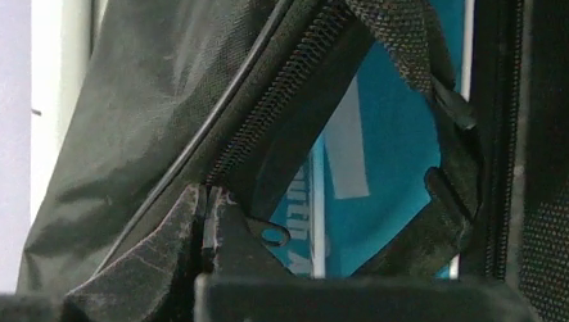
**is the spot at (315,257) more distant from the lens than the spot at (207,132)**
Yes

**At what distance from the camera does the spot at (147,259) appear?**
The depth is 91 millimetres.

**For my depth test, please say which of the spot at (207,164) and the spot at (405,288) is the farther object.**
I'd go with the spot at (207,164).

**In terms of distance to the camera, which is greater: the spot at (338,225) or the spot at (447,8)?**
The spot at (338,225) is further away.

